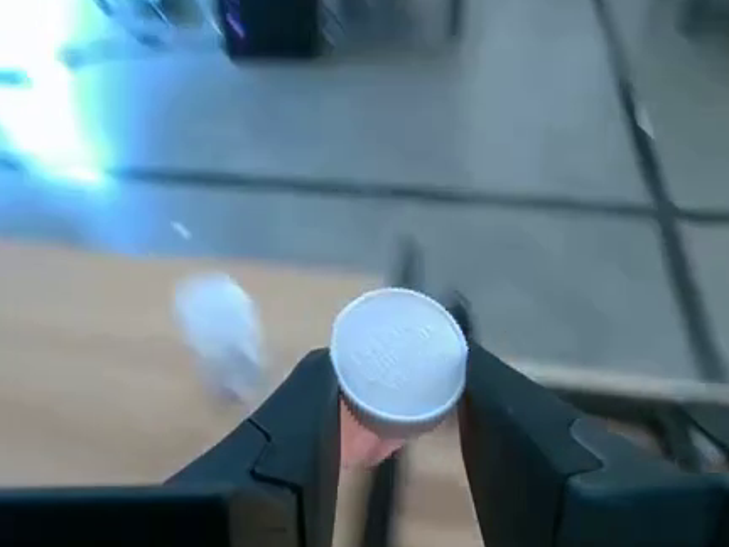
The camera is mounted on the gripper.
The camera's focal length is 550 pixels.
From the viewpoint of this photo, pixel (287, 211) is 197cm away.
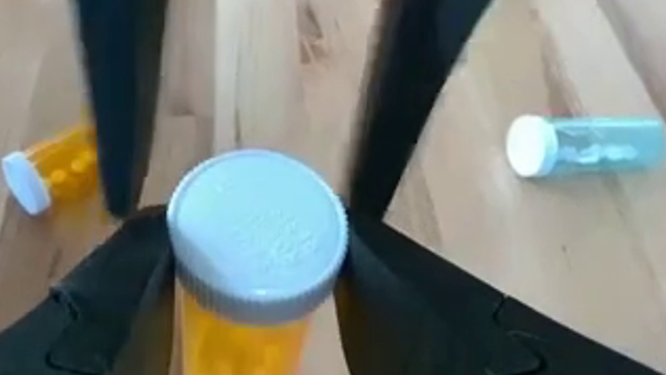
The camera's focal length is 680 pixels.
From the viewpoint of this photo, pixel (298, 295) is 9cm away.
